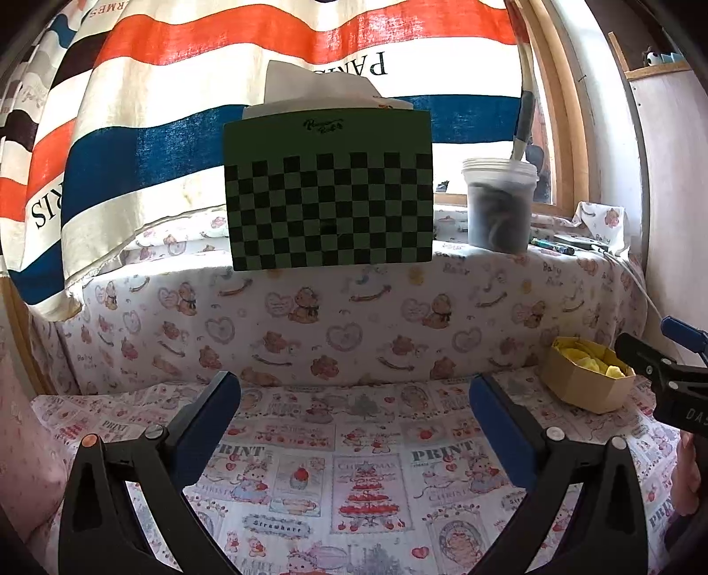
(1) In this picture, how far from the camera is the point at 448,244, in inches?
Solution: 11.5in
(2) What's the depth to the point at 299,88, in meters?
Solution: 0.216m
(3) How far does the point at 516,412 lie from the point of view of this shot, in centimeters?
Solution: 7.2cm
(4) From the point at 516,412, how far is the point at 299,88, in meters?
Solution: 0.309m
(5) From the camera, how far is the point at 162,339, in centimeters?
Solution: 26.9cm
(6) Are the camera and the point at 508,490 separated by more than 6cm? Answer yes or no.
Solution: yes
